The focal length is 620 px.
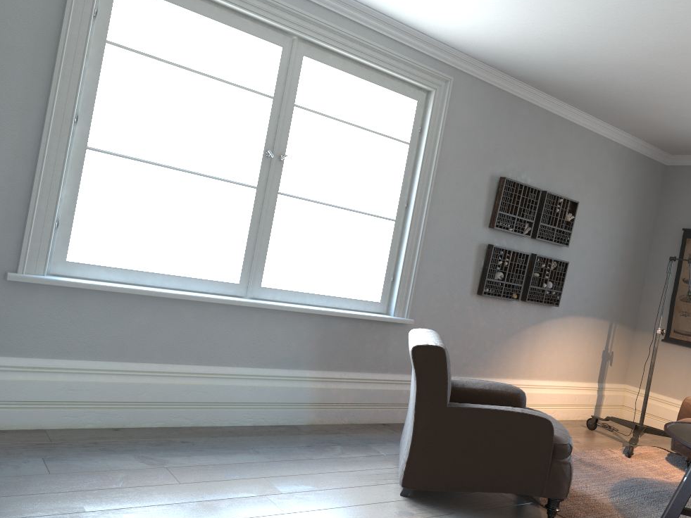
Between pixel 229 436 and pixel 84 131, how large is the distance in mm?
1851

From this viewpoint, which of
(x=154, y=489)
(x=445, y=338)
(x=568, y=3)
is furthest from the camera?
(x=445, y=338)

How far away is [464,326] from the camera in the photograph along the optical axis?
496 cm

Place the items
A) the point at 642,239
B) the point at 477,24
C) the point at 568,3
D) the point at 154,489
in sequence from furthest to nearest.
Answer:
the point at 642,239 > the point at 477,24 > the point at 568,3 > the point at 154,489

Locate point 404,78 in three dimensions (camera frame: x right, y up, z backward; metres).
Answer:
(0.41, 1.25, -4.32)

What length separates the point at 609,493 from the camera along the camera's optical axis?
379 centimetres

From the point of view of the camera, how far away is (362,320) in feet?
14.3

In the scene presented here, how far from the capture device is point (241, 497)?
281 cm

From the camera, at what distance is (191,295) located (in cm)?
354

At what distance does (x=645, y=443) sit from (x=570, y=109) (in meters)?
2.98

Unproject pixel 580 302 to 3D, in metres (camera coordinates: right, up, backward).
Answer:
(2.19, -0.41, -5.82)

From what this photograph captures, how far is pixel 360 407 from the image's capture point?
4388 millimetres

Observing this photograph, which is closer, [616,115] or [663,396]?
[616,115]

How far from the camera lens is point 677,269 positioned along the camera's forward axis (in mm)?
6133

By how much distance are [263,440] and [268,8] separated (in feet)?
8.31

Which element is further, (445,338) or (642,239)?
(642,239)

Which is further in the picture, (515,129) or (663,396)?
(663,396)

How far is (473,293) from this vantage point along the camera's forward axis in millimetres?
4974

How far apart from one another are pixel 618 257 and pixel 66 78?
5124 mm

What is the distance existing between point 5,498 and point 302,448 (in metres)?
1.63

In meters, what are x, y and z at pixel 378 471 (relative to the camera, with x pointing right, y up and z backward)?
(0.18, -1.18, -3.49)

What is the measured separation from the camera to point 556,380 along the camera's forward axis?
5.74m

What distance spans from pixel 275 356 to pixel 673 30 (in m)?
3.03
